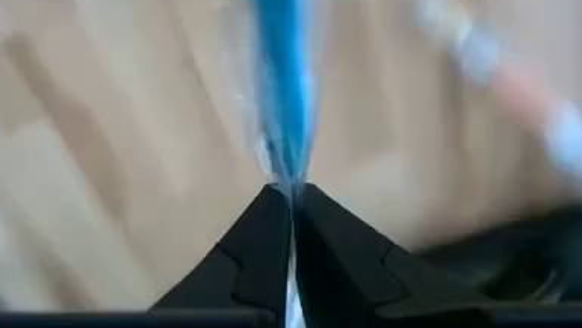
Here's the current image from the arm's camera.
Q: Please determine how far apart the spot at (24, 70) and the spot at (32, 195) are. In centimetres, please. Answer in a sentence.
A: The distance separating the spot at (24, 70) and the spot at (32, 195) is roughly 8.6 centimetres.
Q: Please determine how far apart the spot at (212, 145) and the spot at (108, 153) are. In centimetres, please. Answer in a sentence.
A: The distance separating the spot at (212, 145) and the spot at (108, 153) is roughly 6.3 centimetres.
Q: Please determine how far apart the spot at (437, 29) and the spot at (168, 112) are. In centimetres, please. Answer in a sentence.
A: The distance separating the spot at (437, 29) and the spot at (168, 112) is roughly 16.0 centimetres.
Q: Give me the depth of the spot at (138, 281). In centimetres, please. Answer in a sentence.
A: From the lens, the spot at (138, 281) is about 35.0 centimetres away.
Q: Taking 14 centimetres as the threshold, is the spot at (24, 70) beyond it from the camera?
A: yes
